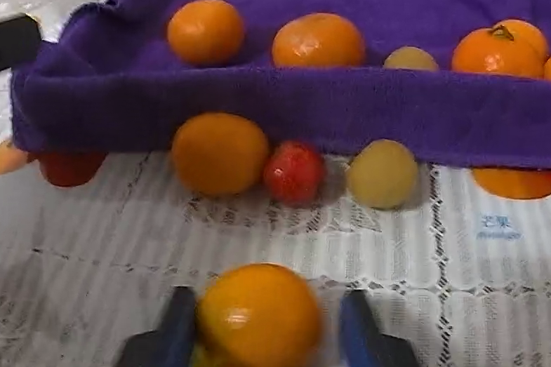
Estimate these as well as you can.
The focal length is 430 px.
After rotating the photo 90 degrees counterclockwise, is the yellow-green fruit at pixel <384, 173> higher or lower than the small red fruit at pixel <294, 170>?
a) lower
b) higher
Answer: b
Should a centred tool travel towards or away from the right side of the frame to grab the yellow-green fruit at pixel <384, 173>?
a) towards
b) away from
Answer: a
